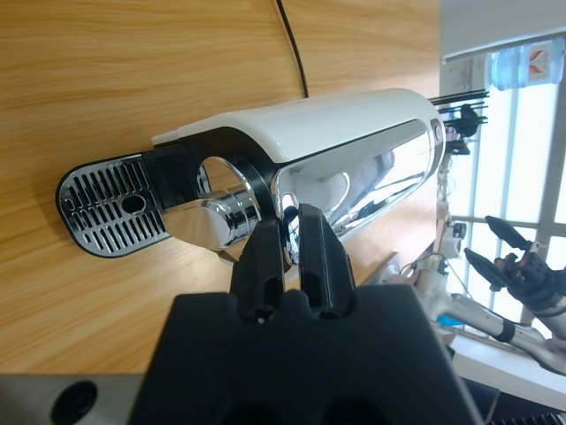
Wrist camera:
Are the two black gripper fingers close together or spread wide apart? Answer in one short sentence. The two fingers are close together.
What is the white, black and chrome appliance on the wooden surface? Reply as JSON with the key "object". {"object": "coffee machine"}
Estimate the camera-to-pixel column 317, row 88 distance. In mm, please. I'd estimate 414 mm.
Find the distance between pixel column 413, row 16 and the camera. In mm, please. I'd estimate 588 mm.
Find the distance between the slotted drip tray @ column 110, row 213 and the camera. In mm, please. Its depth is about 227 mm.
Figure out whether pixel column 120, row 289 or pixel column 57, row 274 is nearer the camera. That would be pixel column 57, row 274.
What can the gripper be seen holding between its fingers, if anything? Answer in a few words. Nothing that can be seen
